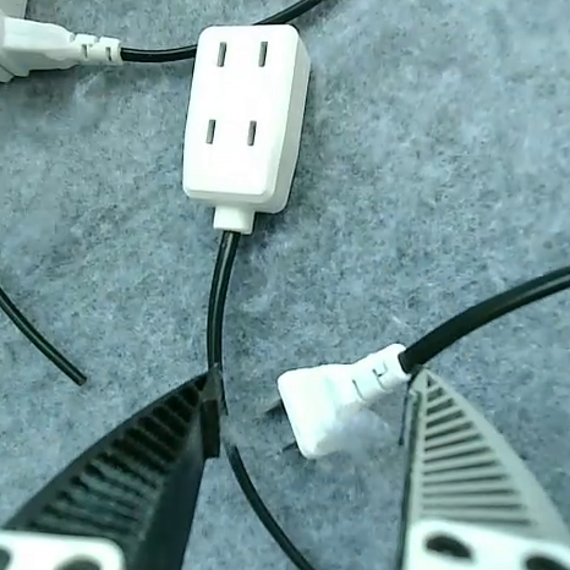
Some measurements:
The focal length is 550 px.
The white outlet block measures 3.6 cm across.
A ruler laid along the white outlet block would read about 6.2 cm.
